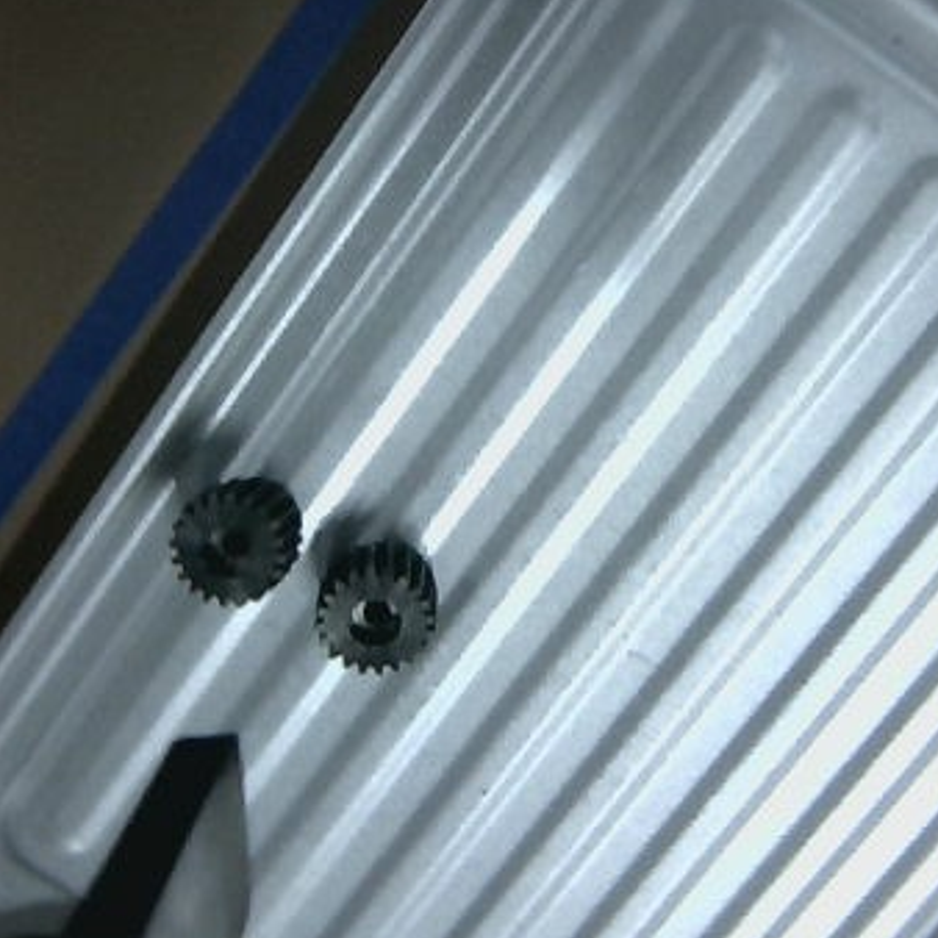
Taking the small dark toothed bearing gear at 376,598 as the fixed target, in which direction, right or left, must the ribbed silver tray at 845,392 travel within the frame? left
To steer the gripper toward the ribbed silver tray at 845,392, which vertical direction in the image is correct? up
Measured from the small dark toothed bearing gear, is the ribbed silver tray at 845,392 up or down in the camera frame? up
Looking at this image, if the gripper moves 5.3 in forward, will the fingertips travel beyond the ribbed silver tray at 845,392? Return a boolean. True
